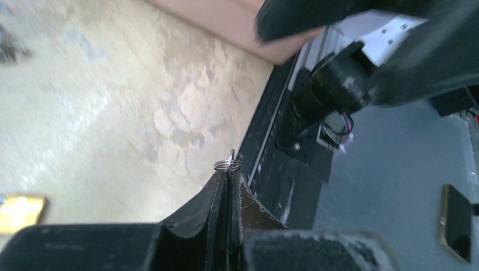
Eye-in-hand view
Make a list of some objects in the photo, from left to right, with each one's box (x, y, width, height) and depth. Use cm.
1. yellow square object: [0, 195, 46, 39], 24.3 cm
2. dark metal object: [430, 85, 49, 31], 61.9 cm
3. black smartphone: [439, 184, 33, 79], 48.7 cm

